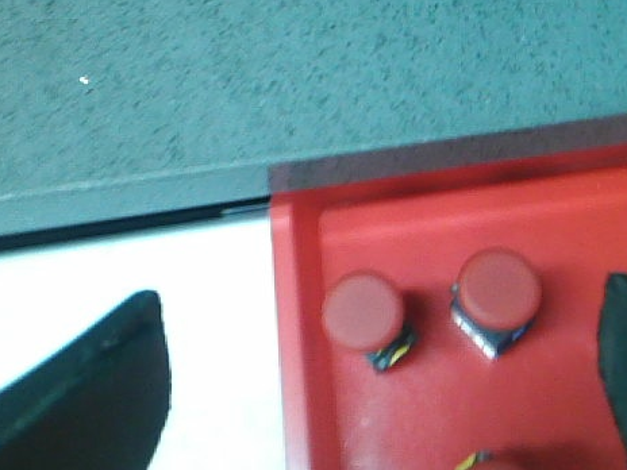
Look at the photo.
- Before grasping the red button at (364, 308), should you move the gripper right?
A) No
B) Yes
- A
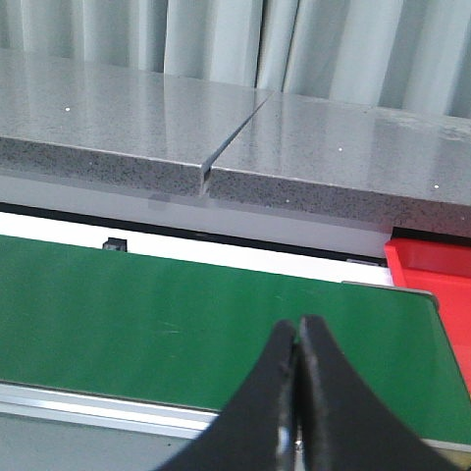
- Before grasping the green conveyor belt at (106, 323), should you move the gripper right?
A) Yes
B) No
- B
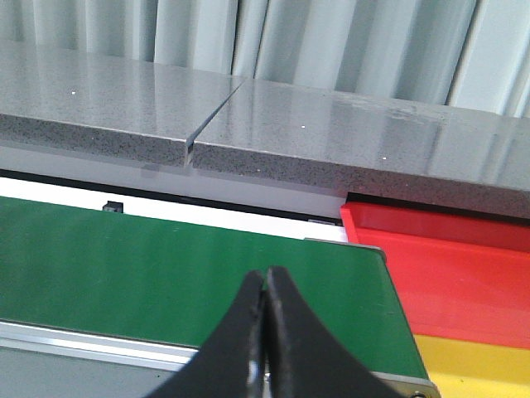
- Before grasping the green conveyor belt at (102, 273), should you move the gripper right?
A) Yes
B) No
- B
